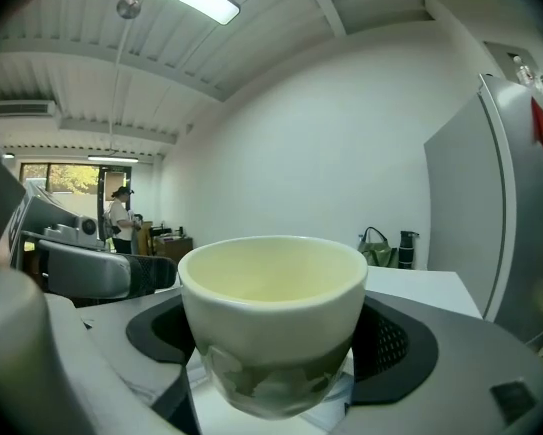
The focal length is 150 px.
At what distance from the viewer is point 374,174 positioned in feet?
2.777

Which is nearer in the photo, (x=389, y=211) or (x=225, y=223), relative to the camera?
(x=389, y=211)

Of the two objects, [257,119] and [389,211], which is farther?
[257,119]

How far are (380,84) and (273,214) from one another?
1.367 m

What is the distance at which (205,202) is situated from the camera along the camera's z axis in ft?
6.735

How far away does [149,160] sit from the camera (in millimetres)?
3476

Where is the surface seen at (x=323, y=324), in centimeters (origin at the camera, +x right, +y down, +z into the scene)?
(2.5, 5.3, 6.4)

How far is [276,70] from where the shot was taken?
4.026ft

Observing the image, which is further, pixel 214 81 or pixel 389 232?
pixel 214 81

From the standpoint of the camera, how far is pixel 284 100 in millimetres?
1204

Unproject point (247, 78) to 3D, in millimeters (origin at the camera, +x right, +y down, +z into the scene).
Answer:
(-318, -1751, 1480)

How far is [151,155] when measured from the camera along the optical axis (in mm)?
3473

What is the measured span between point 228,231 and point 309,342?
1.782 metres

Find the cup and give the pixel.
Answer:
(274, 306)

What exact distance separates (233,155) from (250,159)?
301 millimetres

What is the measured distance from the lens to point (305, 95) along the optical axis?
107.6 cm

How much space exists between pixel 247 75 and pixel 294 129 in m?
1.181

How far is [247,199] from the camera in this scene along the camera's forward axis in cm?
154.1
